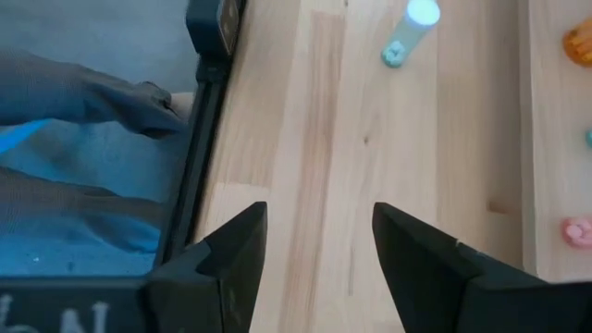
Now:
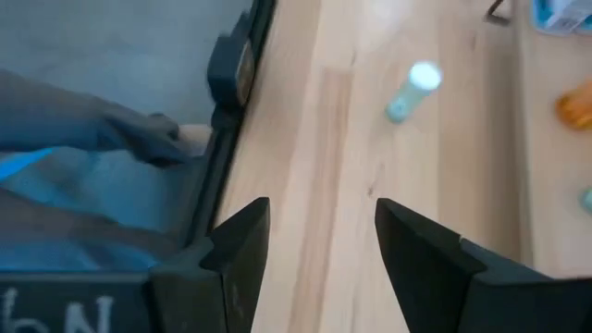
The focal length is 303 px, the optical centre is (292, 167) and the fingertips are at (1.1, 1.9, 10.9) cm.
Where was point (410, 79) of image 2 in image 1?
[407, 17]
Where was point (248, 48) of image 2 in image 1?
out of view
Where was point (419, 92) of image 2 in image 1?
[417, 32]
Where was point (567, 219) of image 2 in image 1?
[568, 158]
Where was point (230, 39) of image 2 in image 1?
out of view
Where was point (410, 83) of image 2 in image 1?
[407, 23]
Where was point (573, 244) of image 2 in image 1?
[575, 183]
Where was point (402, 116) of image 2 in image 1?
[399, 60]
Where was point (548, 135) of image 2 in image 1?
[553, 71]
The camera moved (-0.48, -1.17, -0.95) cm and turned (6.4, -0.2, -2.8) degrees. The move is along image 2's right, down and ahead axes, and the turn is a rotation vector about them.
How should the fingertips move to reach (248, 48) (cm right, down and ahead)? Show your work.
In image 1: out of view, so can't triangulate
Depth by eye ~ 25.9 cm
Right of the camera = (x - centre x) * depth / focal length = (248 - 292) * 25.9 / 303 = -3.8 cm
Down from the camera = (y - centre y) * depth / focal length = (48 - 167) * 25.9 / 303 = -10.2 cm
Offset = (right, down, depth) - fingertips = (-3.8, -10.2, 25.9) - (1.1, 1.9, 10.9) = (-4.9, -12.1, 15.0) cm
Would closing now pinch that exact spot? no
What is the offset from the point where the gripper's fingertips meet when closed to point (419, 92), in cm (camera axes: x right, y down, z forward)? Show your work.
In image 1: (417, 32)
Lens distortion: small, but there's too little parallax to triangulate reliably
Depth by eye ~ 25.5 cm
Right of the camera = (x - centre x) * depth / focal length = (419 - 292) * 25.5 / 303 = 10.7 cm
Down from the camera = (y - centre y) * depth / focal length = (92 - 167) * 25.5 / 303 = -6.3 cm
Offset = (right, down, depth) - fingertips = (10.7, -6.3, 25.5) - (1.1, 1.9, 10.9) = (9.6, -8.2, 14.6) cm
Would closing now pinch that exact spot? no
